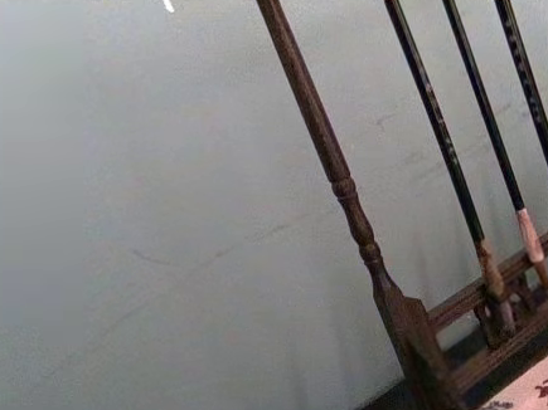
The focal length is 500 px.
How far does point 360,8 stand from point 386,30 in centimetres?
2.6

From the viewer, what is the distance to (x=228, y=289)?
0.38 metres

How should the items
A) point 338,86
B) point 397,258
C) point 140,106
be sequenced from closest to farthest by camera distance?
point 140,106 → point 338,86 → point 397,258

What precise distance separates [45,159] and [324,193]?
19.2 centimetres

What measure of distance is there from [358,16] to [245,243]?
18.9 centimetres

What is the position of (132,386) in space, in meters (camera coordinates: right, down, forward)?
(-0.102, 0.133, 0.370)

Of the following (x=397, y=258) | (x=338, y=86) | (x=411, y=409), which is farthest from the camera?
(x=397, y=258)

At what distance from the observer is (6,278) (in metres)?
0.34

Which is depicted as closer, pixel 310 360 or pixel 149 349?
pixel 149 349

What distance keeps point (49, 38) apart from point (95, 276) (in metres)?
0.16

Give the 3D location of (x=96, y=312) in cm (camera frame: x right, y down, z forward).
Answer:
(-12.2, 7.5, 35.6)

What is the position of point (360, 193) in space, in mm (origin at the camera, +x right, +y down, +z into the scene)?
(70, -9, 392)

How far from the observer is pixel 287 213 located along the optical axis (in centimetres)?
37.9

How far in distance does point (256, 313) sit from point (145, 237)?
0.10 m

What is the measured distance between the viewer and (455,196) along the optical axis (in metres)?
0.42

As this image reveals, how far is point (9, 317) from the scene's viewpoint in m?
0.34

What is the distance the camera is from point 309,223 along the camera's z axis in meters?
0.39

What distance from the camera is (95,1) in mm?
326

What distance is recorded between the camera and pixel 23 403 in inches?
13.91

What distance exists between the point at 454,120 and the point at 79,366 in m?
0.34

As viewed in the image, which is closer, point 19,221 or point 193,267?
point 19,221

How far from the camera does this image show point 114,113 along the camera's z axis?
33.9 cm

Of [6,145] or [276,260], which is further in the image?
[276,260]
